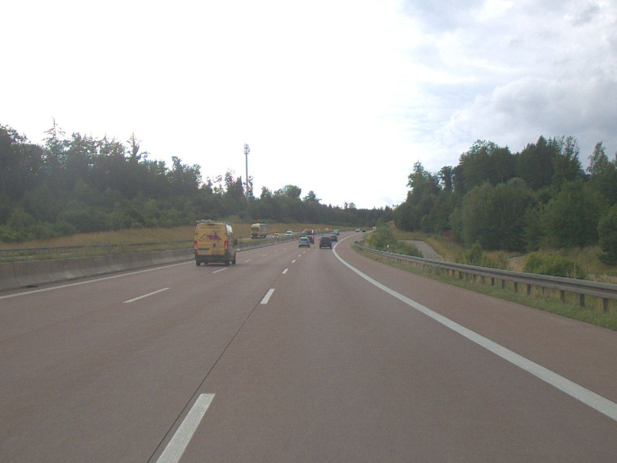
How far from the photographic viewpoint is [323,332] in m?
12.9

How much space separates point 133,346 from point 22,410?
433cm

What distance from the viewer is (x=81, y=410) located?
6.84 meters

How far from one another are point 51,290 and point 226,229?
69.2 feet

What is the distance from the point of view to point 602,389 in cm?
794

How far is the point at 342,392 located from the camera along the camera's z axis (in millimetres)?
7597

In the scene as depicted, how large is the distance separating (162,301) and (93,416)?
42.1 ft

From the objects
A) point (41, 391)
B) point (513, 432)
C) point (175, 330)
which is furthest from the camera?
point (175, 330)

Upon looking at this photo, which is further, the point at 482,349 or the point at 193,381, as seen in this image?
the point at 482,349

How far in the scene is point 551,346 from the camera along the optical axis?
440 inches

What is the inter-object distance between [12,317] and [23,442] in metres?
10.1

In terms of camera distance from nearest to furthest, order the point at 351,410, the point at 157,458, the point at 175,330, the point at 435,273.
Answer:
the point at 157,458, the point at 351,410, the point at 175,330, the point at 435,273

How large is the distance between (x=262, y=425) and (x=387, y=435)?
108 centimetres

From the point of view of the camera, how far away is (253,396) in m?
7.47

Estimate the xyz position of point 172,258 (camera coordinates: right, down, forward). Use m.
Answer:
(-9.37, 1.75, 51.01)

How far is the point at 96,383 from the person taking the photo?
319 inches

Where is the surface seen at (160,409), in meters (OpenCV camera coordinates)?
(-1.37, 1.58, 6.89)

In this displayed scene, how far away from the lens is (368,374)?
871 centimetres

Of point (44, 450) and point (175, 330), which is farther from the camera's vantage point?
point (175, 330)

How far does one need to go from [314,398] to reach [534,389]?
7.94ft

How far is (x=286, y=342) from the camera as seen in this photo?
11.6m

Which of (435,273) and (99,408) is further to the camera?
(435,273)

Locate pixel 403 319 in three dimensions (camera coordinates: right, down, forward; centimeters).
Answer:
(194, 171, 1509)
